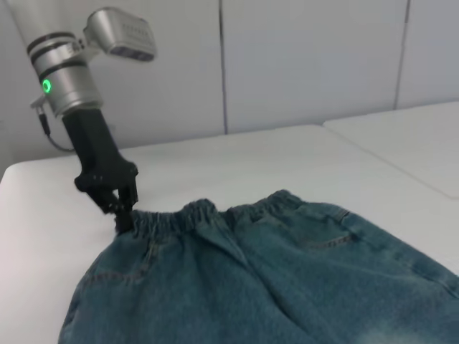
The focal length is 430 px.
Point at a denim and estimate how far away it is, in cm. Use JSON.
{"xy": [282, 269], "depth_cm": 44.4}
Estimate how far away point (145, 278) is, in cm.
45.0
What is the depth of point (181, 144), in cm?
82.6
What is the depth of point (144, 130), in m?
0.84
